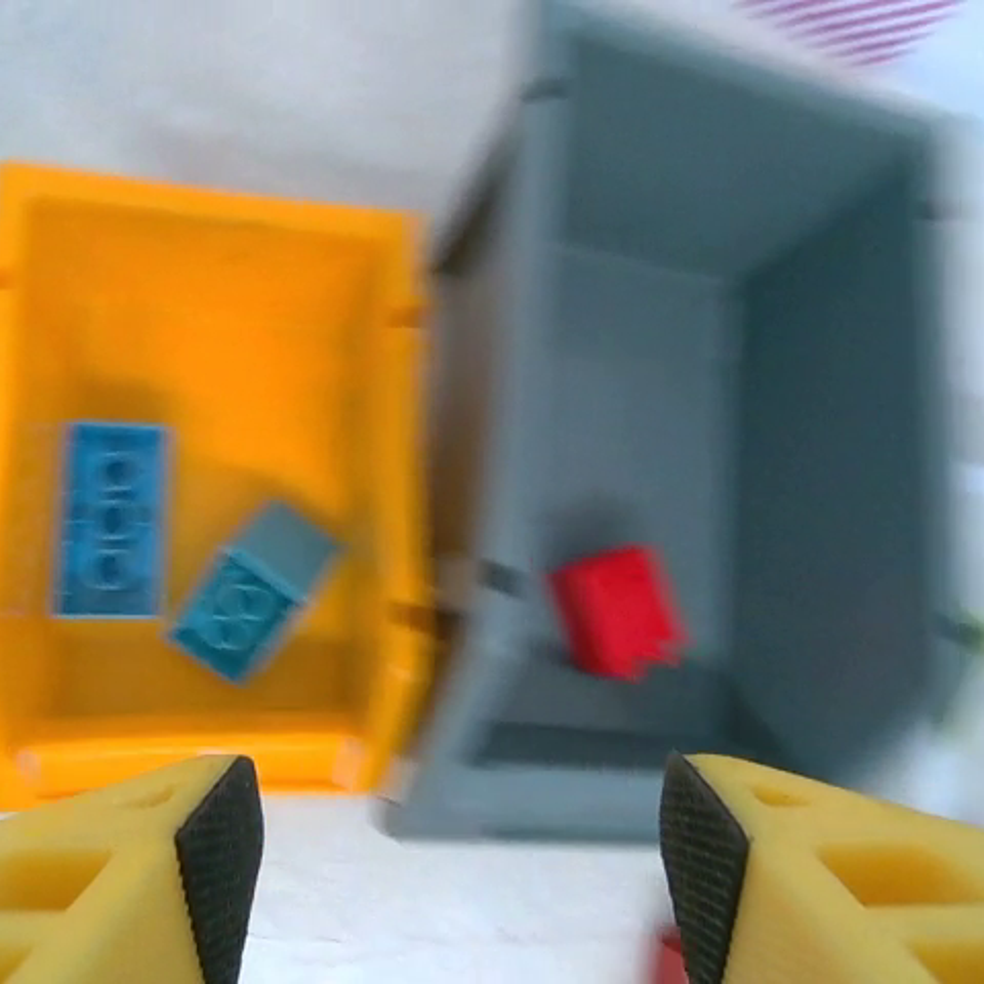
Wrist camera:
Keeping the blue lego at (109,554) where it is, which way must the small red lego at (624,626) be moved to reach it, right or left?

left

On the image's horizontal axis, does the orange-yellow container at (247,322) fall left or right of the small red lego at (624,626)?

left

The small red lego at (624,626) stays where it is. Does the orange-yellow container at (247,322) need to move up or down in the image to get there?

down

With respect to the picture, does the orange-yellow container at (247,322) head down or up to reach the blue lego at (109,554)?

down

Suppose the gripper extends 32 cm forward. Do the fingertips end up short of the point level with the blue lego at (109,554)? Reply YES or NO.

NO

